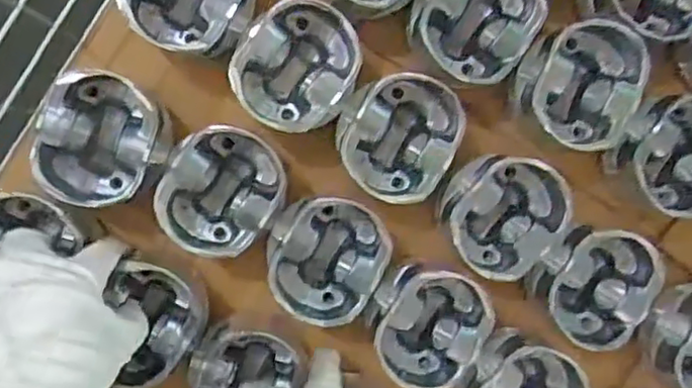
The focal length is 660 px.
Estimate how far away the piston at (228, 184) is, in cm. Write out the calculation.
Edge pixels: (154, 193), (286, 193)
True span ≈ 8.9 cm
Span in the image = 286 - 154 = 132 px
Distance = focal length · true span / span in the image = 660 · 8.9 / 132 = 44.5 cm
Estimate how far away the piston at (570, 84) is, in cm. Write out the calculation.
Edge pixels: (619, 22), (551, 136)
True span ≈ 9.1 cm
Span in the image = √((619 - 551)² + (136 - 22)²) = 133 px
Distance = focal length · true span / span in the image = 660 · 9.1 / 133 = 45.2 cm
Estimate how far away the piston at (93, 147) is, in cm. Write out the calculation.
Edge pixels: (34, 138), (173, 138)
True span ≈ 9.2 cm
Span in the image = 173 - 34 = 139 px
Distance = focal length · true span / span in the image = 660 · 9.2 / 139 = 43.7 cm
